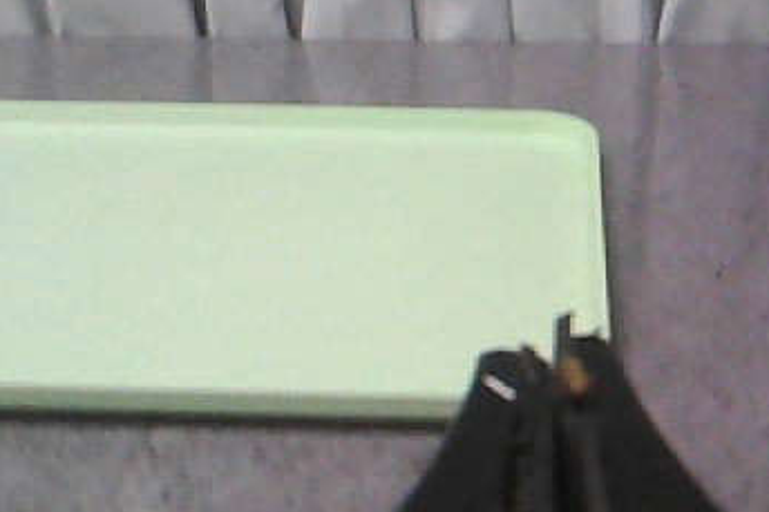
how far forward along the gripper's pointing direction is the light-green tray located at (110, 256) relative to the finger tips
Approx. 292 mm
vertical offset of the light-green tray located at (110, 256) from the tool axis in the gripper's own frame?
129 mm down
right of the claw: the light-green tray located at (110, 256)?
No
